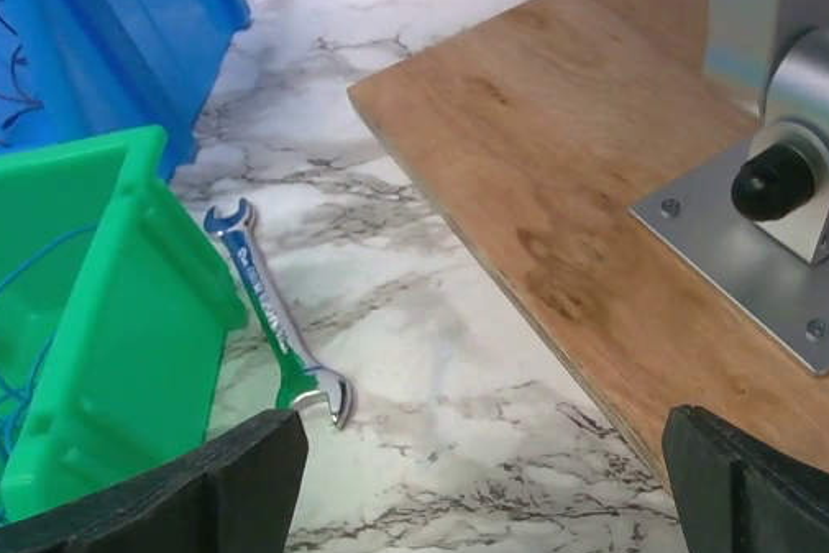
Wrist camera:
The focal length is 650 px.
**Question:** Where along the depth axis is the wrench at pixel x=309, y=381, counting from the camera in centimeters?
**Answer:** 25.1

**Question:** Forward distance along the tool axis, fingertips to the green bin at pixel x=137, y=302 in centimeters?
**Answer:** 6.3

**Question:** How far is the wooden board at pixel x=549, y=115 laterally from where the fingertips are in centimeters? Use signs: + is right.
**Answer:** 2.7

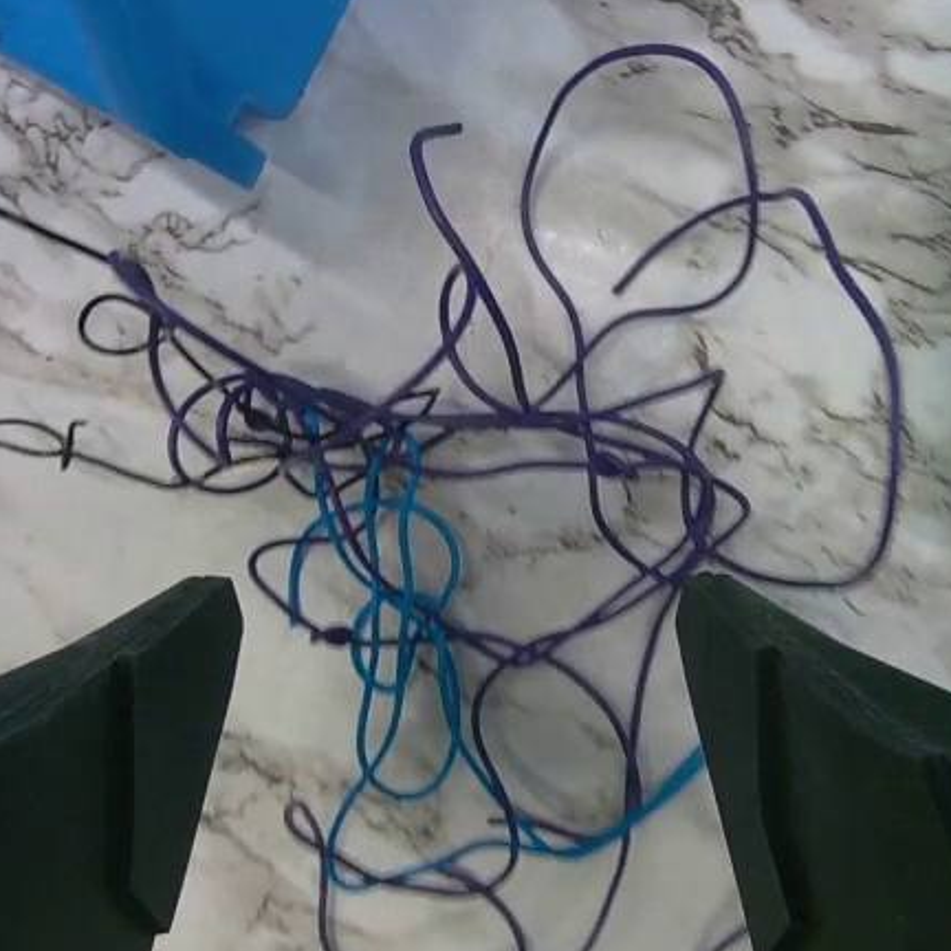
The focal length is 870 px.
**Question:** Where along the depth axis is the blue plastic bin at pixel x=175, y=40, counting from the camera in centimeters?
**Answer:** 14.3

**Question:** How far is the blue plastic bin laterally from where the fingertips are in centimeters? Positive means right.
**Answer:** -4.6

